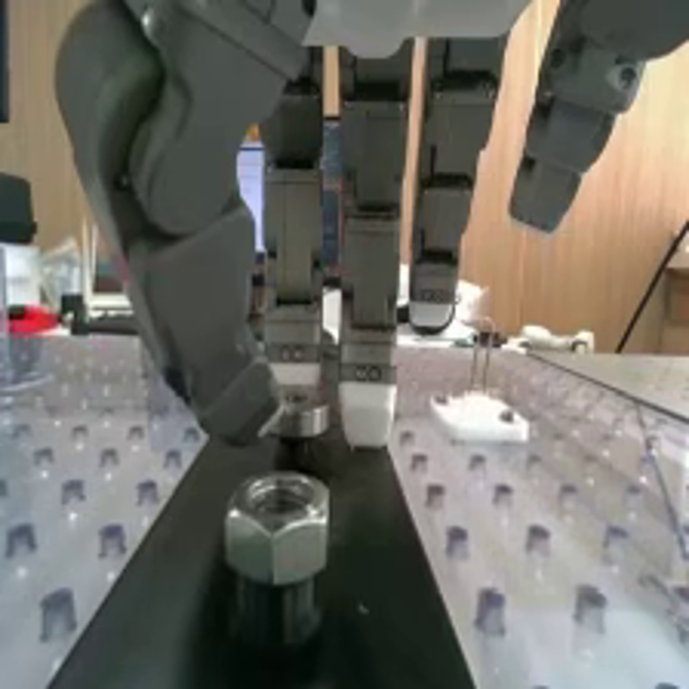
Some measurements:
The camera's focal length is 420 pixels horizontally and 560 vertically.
Prompt: Now find how far the dark strip at (367, 616) is from the hex nut at (278, 527). No need to be exact. Reply in plain English.
Response: My estimate is 24 mm.

Prompt: Point (379, 622) to point (527, 582), how far? No need to be exact. Reply in plain English.
Response: About 47 mm apart.

Prompt: If you measured from the camera, would the hex nut at (278, 527) or point (533, 293) be closer? Reply in plain English.
Response: The hex nut at (278, 527), it seems.

Prompt: Depth of the dark strip at (367, 616) from the viewer? No need to be exact. Reply in plain English.
Response: Roughly 80 mm.

Prompt: When you look at this photo, can you tell me which of the two, point (41, 444) or point (379, 622), is positioned farther away from the camera that took it? Reply in plain English.
Response: Point (41, 444) is the more distant one.

Prompt: From where the camera sits, does point (318, 595) lie nearer than point (370, 349)? Reply YES or NO.
Response: YES.

Prompt: Check whether the distance from the camera to point (527, 582) is below 200 mm. Reply YES or NO.
Response: YES.

